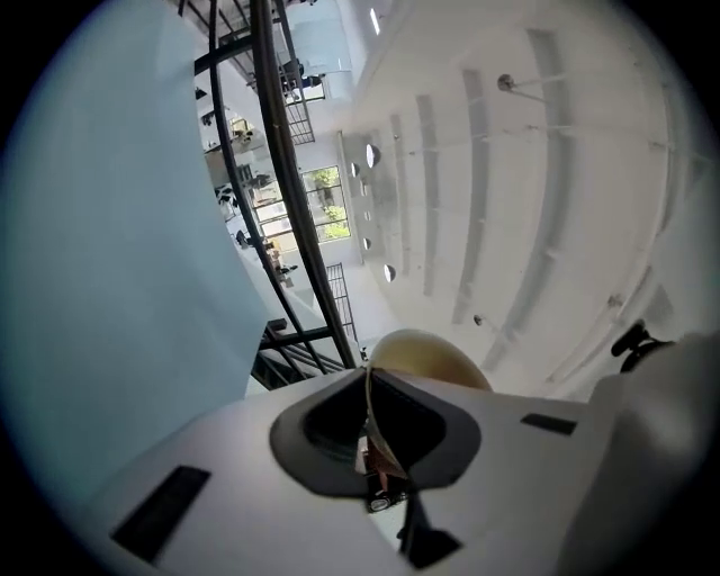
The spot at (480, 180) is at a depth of 2.47 meters.
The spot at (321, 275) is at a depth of 0.74 meters.
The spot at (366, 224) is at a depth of 7.00 meters.
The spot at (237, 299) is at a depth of 0.48 meters.
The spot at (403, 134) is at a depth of 3.85 meters.
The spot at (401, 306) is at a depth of 5.50 meters.
